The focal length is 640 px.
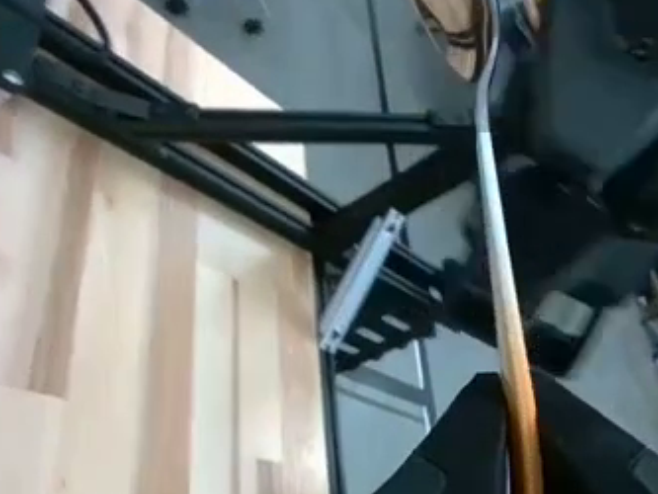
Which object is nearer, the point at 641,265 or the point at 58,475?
the point at 641,265

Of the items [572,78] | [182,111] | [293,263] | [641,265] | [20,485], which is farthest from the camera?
[293,263]

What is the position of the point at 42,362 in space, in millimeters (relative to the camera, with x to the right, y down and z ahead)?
(-169, 71, 418)

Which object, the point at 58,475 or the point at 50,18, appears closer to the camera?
the point at 58,475

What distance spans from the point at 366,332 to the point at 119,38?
40.3cm

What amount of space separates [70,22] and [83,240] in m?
0.185

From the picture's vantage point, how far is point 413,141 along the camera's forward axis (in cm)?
56.2

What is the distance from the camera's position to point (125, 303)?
1.585 ft

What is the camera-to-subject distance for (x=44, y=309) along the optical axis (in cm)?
43.7

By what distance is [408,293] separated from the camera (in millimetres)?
781

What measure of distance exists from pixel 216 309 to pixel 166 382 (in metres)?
0.086

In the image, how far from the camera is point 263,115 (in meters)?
0.543

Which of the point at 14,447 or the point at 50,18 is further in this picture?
the point at 50,18

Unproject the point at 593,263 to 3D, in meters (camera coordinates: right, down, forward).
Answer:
(0.082, 0.005, 0.188)

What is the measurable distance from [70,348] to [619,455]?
420 millimetres

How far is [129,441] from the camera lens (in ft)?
1.425

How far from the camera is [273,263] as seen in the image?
0.633m

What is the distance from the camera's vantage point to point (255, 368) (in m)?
0.549

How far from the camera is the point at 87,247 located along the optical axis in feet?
1.589

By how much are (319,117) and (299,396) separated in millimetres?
240

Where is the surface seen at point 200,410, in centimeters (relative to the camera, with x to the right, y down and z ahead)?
(-9.1, 12.0, 48.6)

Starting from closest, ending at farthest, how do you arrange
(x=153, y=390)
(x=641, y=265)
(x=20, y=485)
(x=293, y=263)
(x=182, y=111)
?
(x=641, y=265)
(x=20, y=485)
(x=153, y=390)
(x=182, y=111)
(x=293, y=263)

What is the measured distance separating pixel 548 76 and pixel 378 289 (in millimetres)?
602
